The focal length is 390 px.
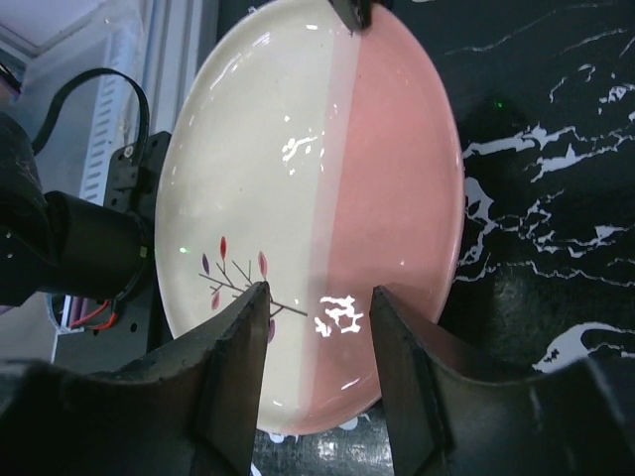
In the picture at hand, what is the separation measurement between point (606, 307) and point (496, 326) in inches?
1.63

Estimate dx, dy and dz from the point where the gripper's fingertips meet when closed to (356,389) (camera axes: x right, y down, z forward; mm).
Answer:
(16, 41, 10)

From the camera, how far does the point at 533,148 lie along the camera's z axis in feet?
0.59

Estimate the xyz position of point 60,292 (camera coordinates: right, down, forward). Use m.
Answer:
(-0.157, 0.030, 0.231)

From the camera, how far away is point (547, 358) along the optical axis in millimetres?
157

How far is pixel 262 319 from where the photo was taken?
0.443ft

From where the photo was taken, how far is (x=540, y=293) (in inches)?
6.44

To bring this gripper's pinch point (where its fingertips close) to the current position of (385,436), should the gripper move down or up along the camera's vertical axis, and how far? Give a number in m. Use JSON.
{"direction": "down", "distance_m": 0.070}

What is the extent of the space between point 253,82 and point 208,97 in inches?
1.48

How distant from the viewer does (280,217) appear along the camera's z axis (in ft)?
0.64

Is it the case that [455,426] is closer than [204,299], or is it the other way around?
[455,426]

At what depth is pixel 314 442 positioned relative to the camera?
0.631 ft

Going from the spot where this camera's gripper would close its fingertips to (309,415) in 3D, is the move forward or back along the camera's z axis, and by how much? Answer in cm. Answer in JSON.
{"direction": "forward", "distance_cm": 2.0}

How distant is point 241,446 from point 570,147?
0.18 meters

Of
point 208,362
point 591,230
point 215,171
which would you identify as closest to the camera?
point 208,362

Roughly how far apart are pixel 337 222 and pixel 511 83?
0.12 meters

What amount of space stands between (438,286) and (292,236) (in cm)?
7.8

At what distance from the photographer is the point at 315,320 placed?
17.8cm

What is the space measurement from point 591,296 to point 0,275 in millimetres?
271

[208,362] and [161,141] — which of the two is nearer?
[208,362]

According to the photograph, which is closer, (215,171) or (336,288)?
(336,288)

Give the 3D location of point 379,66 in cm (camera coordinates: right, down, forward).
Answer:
(2.3, -7.0, 15.5)

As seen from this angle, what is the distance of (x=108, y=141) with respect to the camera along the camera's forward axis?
1.127 feet

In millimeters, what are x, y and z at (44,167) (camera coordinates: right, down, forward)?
(-282, -77, 391)

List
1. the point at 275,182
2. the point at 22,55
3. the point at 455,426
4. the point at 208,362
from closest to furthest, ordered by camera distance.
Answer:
the point at 455,426, the point at 208,362, the point at 275,182, the point at 22,55

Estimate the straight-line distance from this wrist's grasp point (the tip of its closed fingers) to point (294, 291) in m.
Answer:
0.04

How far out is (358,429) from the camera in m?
0.18
